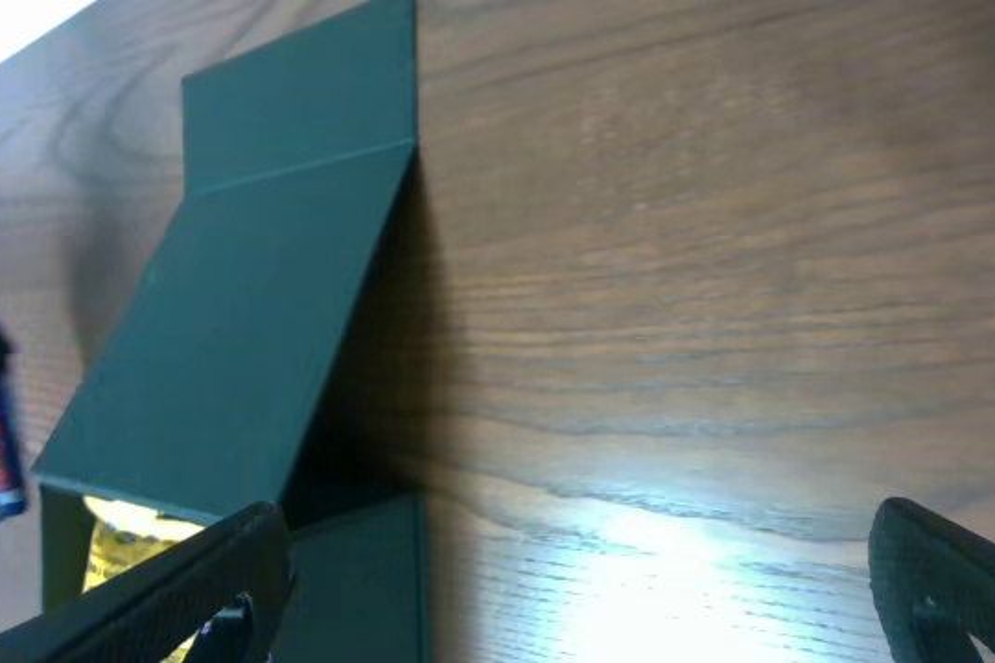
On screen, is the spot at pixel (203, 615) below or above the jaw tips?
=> In the image, the spot at pixel (203, 615) is below the jaw tips.
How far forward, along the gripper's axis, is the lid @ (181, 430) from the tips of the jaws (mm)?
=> 149 mm from the fingertips.
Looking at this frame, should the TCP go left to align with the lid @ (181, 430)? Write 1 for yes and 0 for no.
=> 1
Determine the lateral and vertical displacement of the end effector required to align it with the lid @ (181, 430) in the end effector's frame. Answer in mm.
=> Move 175 mm left and 80 mm down.
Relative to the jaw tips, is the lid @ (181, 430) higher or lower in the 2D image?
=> In the 2D image, the lid @ (181, 430) appears higher than the jaw tips.
